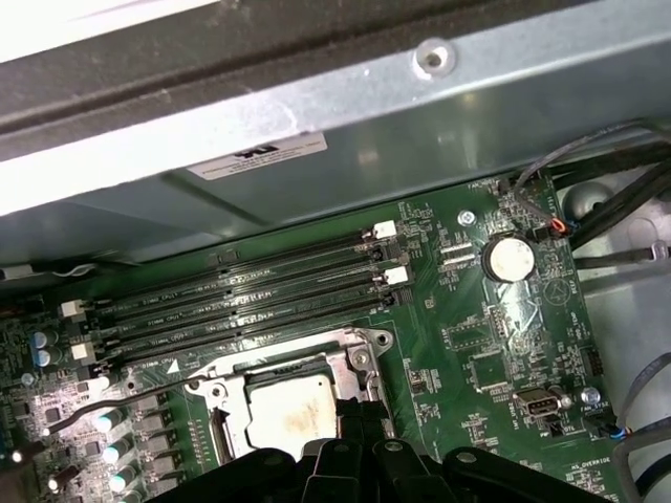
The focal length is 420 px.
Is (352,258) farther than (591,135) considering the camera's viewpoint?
Yes

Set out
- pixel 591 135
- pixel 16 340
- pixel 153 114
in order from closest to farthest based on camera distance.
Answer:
pixel 153 114 → pixel 591 135 → pixel 16 340

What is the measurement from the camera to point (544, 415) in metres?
0.183

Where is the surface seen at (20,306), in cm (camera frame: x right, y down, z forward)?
(-15.9, 2.5, 20.7)

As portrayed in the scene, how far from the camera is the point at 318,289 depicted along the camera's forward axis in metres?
0.198

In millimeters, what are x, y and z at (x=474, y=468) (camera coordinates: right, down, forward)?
(33, 50, 97)

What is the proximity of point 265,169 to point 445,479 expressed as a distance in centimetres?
8.7

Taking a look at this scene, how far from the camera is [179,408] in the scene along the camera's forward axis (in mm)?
202

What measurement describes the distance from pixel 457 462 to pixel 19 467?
215mm

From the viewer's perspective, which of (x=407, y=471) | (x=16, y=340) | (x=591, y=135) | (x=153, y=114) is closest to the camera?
(x=153, y=114)

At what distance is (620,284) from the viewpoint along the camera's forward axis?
8.12 inches

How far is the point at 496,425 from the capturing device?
0.194m

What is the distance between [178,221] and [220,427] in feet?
0.367

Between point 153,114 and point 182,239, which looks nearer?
point 153,114

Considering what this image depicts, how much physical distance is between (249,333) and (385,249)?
0.077 m

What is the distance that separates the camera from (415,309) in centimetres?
19.7

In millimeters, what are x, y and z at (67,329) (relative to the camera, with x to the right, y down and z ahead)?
(-123, 33, 188)

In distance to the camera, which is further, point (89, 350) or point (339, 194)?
point (89, 350)

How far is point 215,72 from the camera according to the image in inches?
2.00

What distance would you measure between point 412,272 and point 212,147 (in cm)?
15.6

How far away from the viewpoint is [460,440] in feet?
0.639

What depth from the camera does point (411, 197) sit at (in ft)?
0.651

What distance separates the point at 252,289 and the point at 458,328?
100mm
